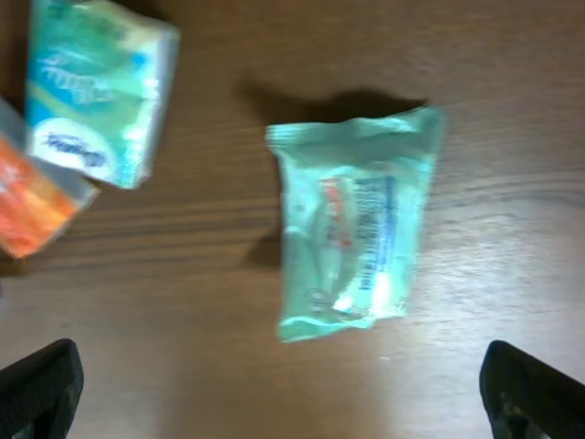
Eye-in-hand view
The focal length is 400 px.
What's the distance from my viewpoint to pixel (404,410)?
0.299 m
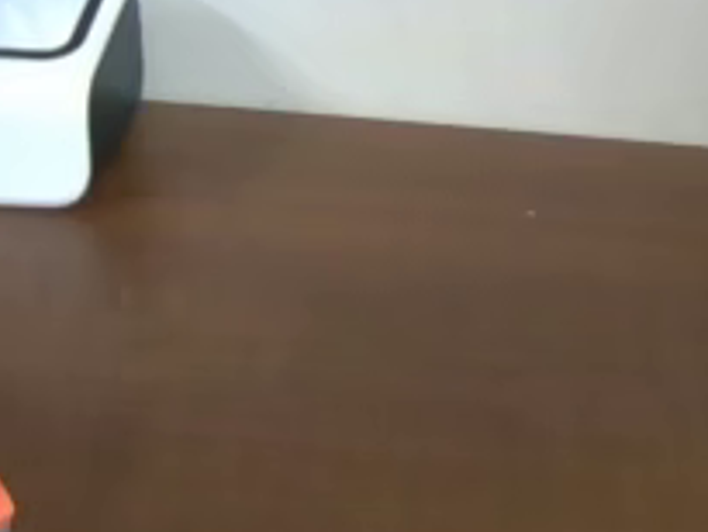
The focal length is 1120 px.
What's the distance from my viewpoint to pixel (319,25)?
0.617 m
